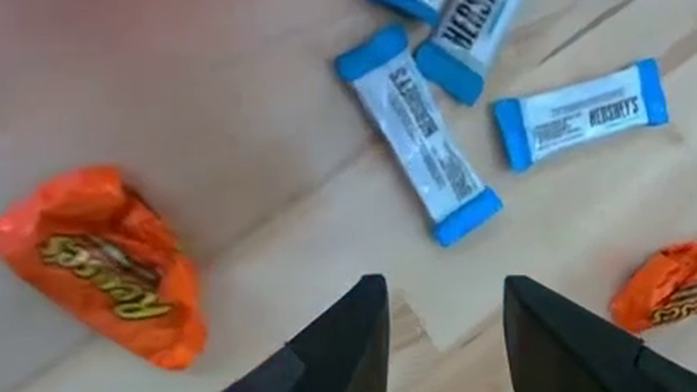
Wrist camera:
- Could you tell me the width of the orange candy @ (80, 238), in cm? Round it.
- 4 cm
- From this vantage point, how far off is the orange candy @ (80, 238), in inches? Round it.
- 7 in
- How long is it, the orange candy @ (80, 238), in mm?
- 80 mm
